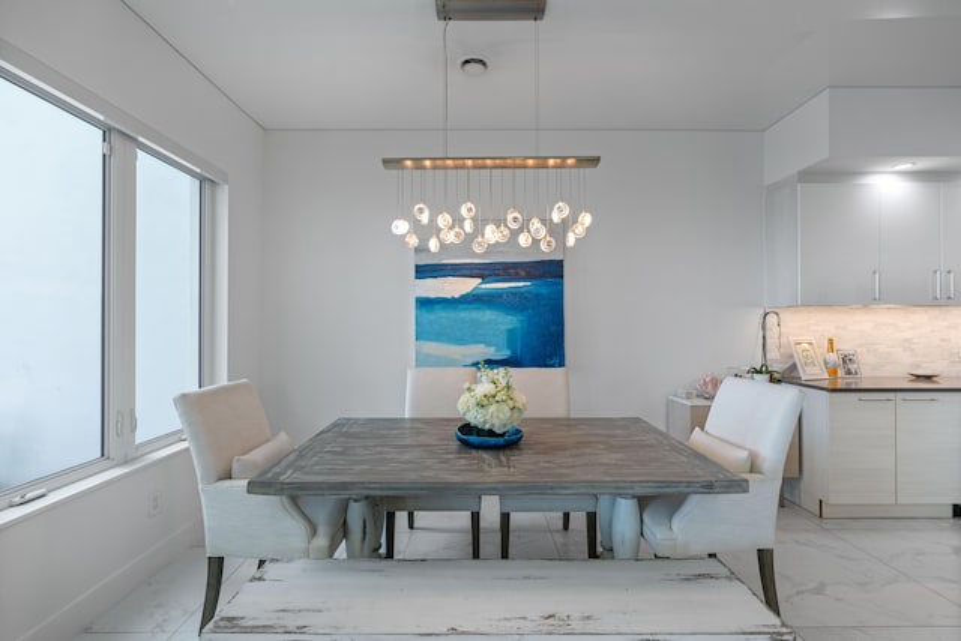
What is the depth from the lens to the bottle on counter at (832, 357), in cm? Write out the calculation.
Edges: (828, 337), (835, 379)
Physical span parallel to the image plane: about 30.4 cm
Apparent span = sqrt((835 - 828)^2 + (379 - 337)^2) = 43 px
Focal length: about 540 px
Depth = focal length * physical span / apparent span = 540 * 30.4 / 43 = 381.8 cm
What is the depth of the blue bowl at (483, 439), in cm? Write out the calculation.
Edges: (455, 434), (521, 440)
Physical span parallel to the image plane: about 27.9 cm
Apparent span = sqrt((521 - 455)^2 + (440 - 434)^2) = 66 px
Depth = focal length * physical span / apparent span = 540 * 27.9 / 66 = 228.3 cm
